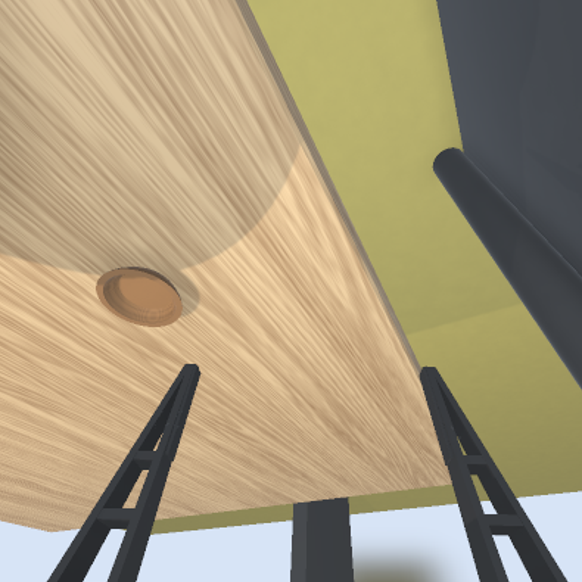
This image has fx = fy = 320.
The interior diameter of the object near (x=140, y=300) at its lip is 4 centimeters.
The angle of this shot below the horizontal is 46 degrees.
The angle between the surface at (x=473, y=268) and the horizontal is 0 degrees.
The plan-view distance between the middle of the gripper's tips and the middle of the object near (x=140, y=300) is 12 centimeters.
